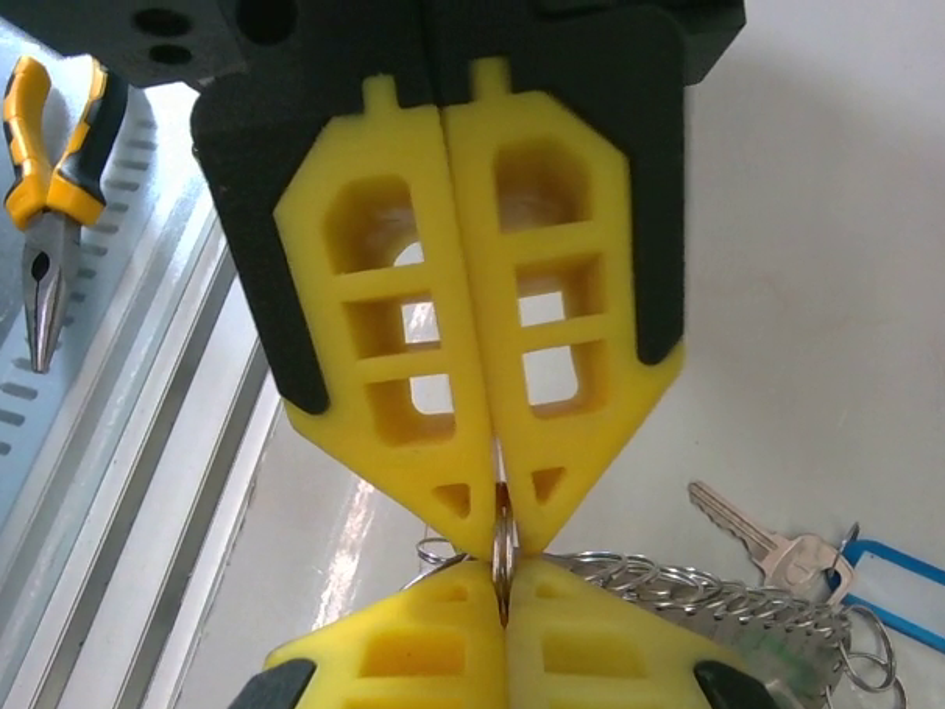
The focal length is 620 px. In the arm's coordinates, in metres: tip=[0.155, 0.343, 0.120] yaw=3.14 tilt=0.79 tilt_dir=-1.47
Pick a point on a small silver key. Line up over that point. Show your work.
Small silver key: pixel (791, 564)
Where the gripper would land: (535, 585)
Offset right in the image ≈ 0.079 m
Offset up in the image ≈ 0.006 m
Image right, in the arm's axes = (cos(yaw), sin(yaw)) = (cos(3.14), sin(3.14)) = (-1.000, 0.002)
Image up, in the arm's axes = (-sin(yaw), cos(yaw)) = (-0.002, -1.000)
Move = offset right × image right + offset up × image up = 0.079 × (-1.000, 0.002) + 0.006 × (-0.002, -1.000) = (-0.079, -0.006) m
New position = tip + move = (0.155, 0.343) + (-0.079, -0.006) = (0.076, 0.337) m
Distance to move = √((-0.079)² + (-0.006)²) = 0.079 m
Lined up before moving (within 0.02 m)? 0.079 ≥ 0.02, so no
